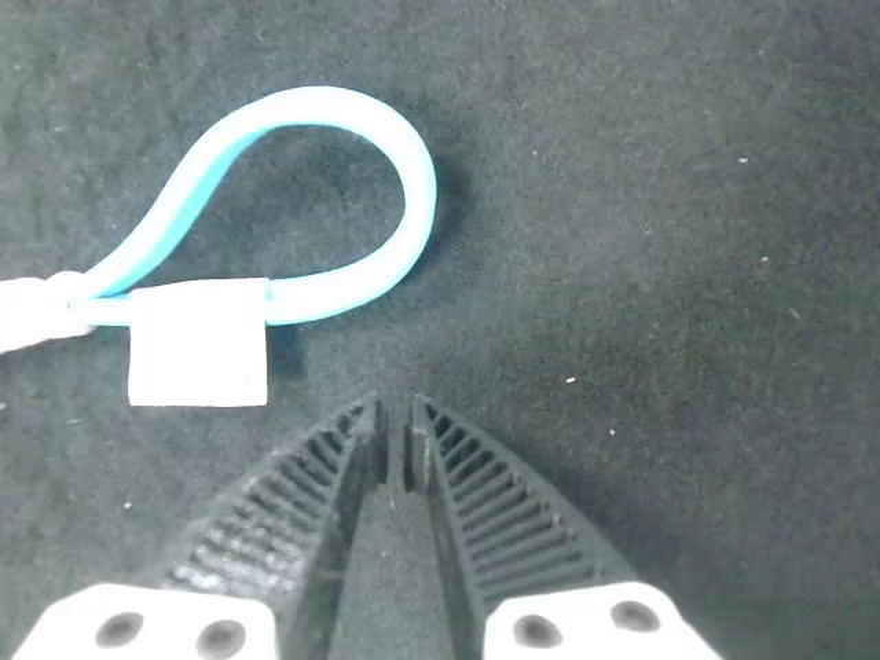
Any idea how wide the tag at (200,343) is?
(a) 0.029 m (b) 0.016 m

(a)

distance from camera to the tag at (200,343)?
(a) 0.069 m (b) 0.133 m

(b)

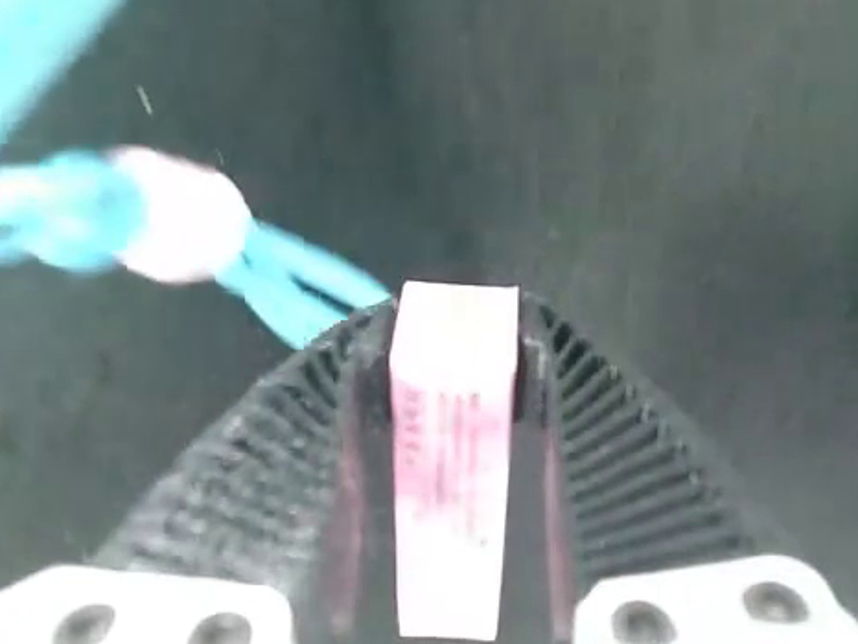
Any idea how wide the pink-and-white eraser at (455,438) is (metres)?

0.017 m

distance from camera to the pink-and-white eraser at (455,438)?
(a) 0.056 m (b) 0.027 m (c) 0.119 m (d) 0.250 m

(c)

